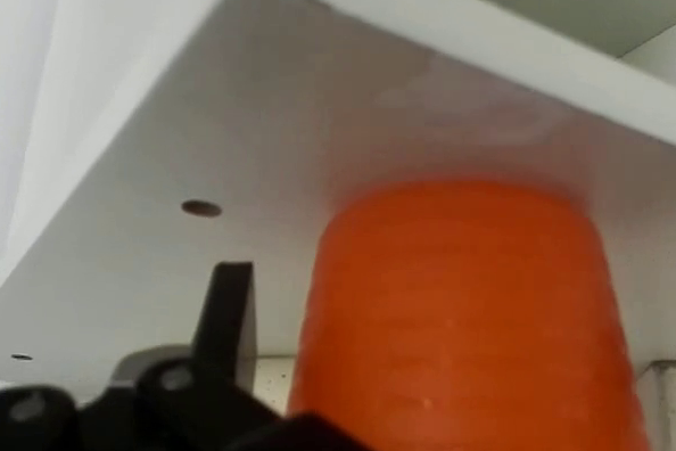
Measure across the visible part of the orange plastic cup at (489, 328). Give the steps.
Physical size ~ 6.0 cm
Opposite edges: (299, 342), (619, 320)
Size in the image = sqrt((619 - 299)**2 + (342 - 320)**2) = 321 px
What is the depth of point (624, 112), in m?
0.134
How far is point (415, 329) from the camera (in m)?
0.142
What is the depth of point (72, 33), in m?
0.372
